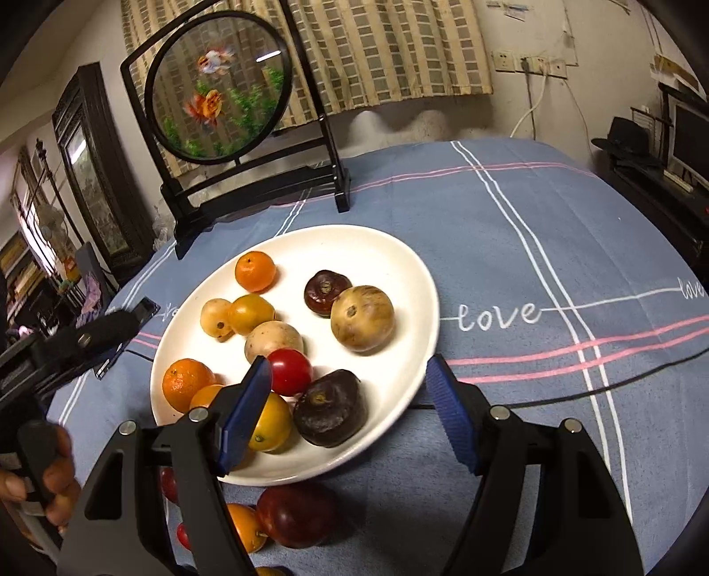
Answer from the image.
Relative to the camera, is the point at (368, 385) farther off than the point at (452, 255)?
Answer: no
distance from the point at (289, 206) to the point at (283, 223), in meters?
Answer: 0.060
The point at (289, 206) or the point at (414, 492), farther from camera?
Answer: point at (289, 206)
What's the camera's distance to the point at (283, 223), in meters?
Answer: 0.421
From the point at (471, 174), how far is the point at (452, 255), in meters?
Answer: 0.192
